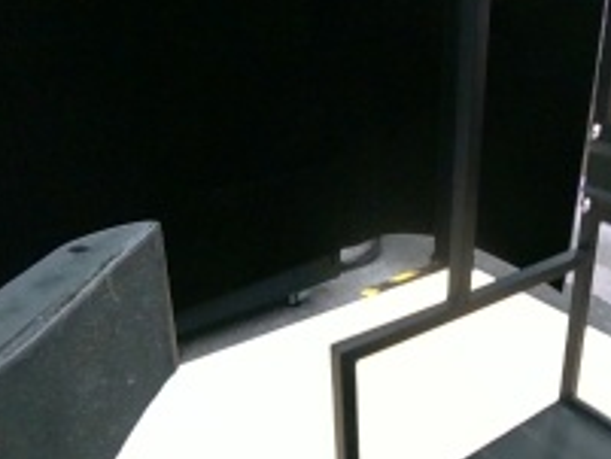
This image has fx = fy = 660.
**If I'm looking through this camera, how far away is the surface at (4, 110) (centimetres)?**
about 121.8 centimetres

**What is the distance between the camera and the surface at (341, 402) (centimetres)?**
about 32.6 centimetres

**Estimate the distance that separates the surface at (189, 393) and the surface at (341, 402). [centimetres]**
about 21.6 centimetres

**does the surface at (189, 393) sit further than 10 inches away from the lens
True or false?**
true

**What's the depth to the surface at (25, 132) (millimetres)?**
about 1246 millimetres

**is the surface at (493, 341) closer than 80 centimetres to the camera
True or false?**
true

